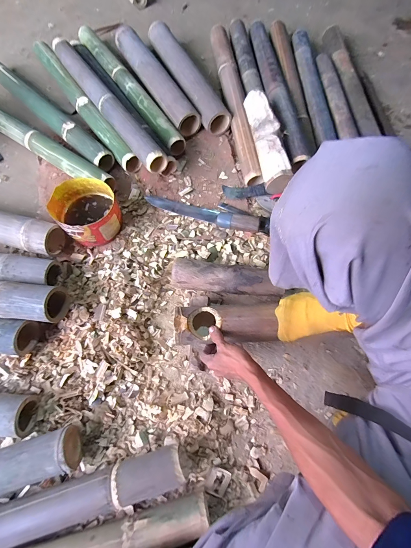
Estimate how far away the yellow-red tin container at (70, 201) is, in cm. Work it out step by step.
Endpoints: (47, 211), (121, 211)
Real size ~ 19.4 cm
Apparent size = 121 - 47 = 74 px
Focal length ~ 270 px
Distance = focal length * real size / apparent size = 270 * 19.4 / 74 = 70.8 cm
